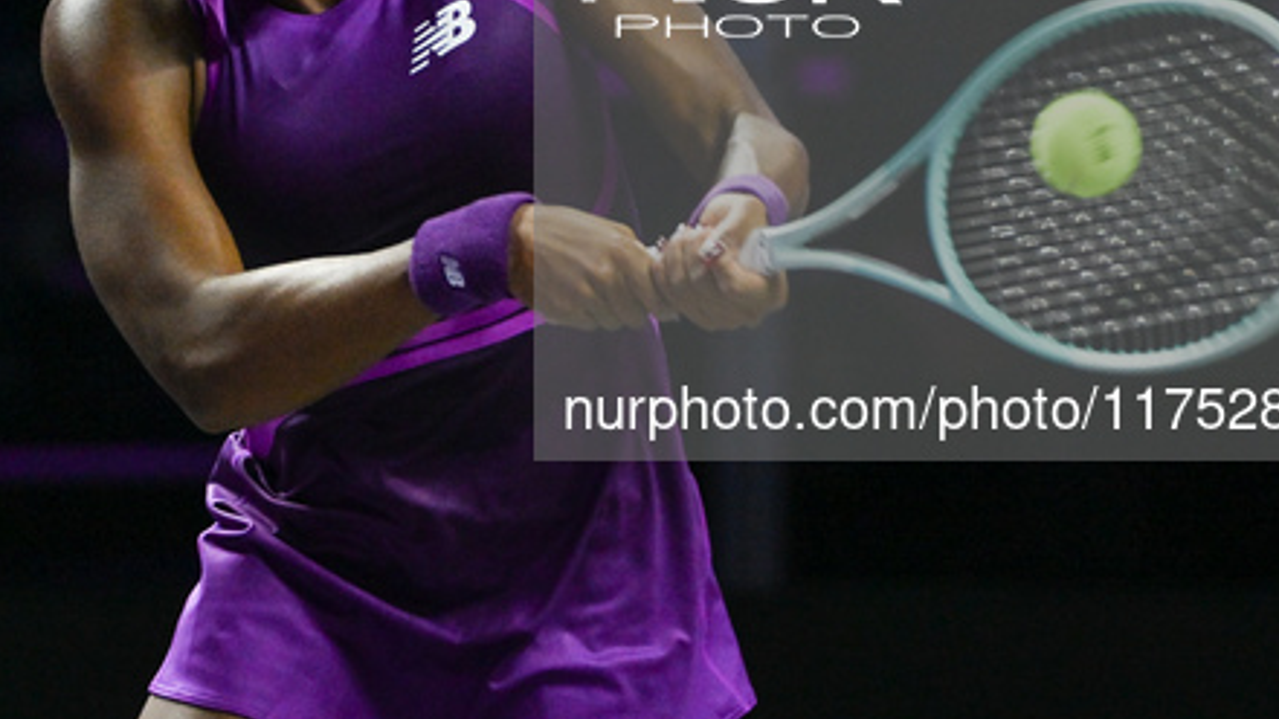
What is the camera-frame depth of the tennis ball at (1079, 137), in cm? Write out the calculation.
Opposite edges: (1029, 143), (1143, 144)
True span across the line of sight ≈ 7.4 cm
Span in the image = √((1143 − 1029)² + (144 − 143)²) = 114 px
Focal length ≈ 19330 px
Depth = focal length × true span / span in the image = 19330 × 7.4 / 114 = 1254.8 cm
